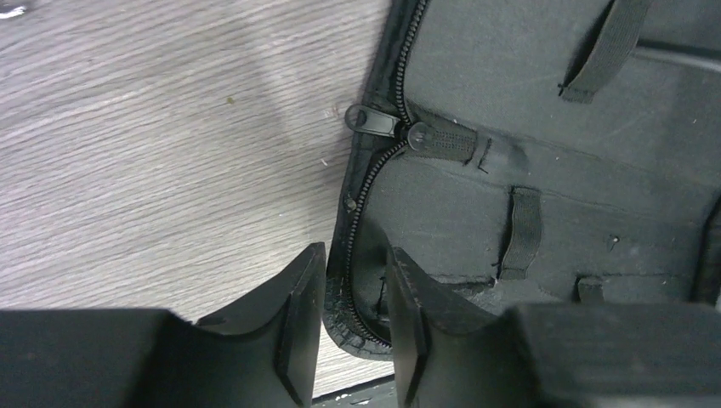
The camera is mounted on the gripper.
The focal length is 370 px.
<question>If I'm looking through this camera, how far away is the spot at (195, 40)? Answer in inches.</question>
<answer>4.9</answer>
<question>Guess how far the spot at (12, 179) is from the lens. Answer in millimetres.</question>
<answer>140</answer>
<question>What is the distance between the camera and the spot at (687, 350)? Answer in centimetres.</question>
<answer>3.2</answer>
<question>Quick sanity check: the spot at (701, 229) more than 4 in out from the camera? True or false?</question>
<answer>True.</answer>
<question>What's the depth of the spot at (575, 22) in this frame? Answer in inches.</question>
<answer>5.5</answer>
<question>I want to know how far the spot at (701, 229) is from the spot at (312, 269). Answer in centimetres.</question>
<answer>22.7</answer>
